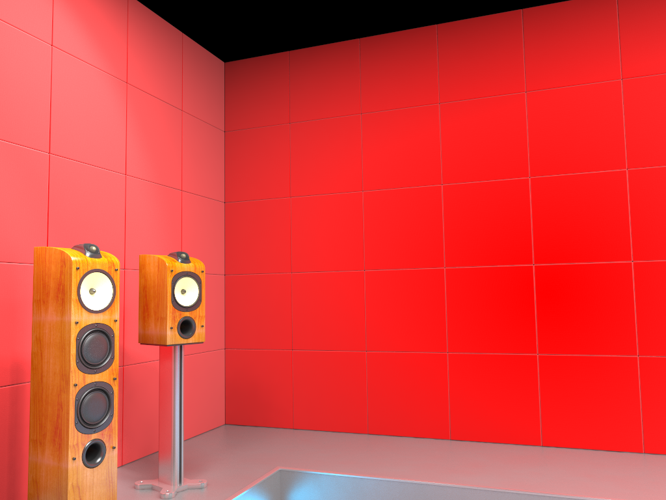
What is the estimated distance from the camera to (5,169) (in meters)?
2.37

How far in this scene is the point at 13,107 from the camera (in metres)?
2.42

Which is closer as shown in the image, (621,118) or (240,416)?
(621,118)

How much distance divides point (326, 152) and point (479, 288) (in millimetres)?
1303

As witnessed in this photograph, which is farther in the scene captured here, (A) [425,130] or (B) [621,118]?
(A) [425,130]

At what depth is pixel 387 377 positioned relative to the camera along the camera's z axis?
3.50 meters

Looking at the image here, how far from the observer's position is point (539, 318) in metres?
3.22

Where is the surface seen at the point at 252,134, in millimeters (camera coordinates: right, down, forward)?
(-554, -791, 3950)

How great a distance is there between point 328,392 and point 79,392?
73.4 inches

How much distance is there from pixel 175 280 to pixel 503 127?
2.06 metres

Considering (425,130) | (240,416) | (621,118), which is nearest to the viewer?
(621,118)

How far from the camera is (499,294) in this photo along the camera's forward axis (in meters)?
3.31

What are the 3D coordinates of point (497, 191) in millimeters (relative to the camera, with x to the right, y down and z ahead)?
(955, -338, 3352)

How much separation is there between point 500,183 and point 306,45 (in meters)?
1.60

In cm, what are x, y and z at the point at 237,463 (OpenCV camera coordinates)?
(-49, 109, 294)

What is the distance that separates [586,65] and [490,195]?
34.8 inches

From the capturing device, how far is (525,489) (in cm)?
247

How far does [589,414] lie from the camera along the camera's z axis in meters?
3.10

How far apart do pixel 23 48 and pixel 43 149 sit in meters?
0.43

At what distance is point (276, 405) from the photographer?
375 centimetres

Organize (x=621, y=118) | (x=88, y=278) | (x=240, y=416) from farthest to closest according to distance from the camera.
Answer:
(x=240, y=416)
(x=621, y=118)
(x=88, y=278)

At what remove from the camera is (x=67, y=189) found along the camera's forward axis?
268 cm

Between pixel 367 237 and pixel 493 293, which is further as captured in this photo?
pixel 367 237
